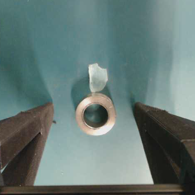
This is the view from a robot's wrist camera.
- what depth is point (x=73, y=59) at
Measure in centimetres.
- 16.4 centimetres
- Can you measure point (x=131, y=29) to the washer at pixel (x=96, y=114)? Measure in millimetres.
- 58 millimetres
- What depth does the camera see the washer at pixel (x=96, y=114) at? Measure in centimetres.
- 17.2 centimetres
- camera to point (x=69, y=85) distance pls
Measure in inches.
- 6.6 inches
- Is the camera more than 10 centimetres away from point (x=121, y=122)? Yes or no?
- Yes
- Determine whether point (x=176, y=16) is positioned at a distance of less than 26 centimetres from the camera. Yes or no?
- Yes
